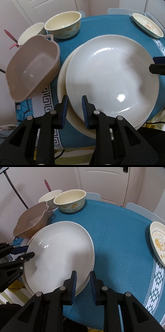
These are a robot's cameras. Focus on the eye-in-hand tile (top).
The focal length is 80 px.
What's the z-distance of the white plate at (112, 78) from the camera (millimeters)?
164 millimeters

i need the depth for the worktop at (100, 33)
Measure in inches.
10.2 inches

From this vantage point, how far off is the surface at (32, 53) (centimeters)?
23.3 centimeters

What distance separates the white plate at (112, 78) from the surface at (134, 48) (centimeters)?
10.1 centimeters

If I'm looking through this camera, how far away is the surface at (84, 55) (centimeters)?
16.1 centimeters

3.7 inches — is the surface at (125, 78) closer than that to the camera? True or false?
false

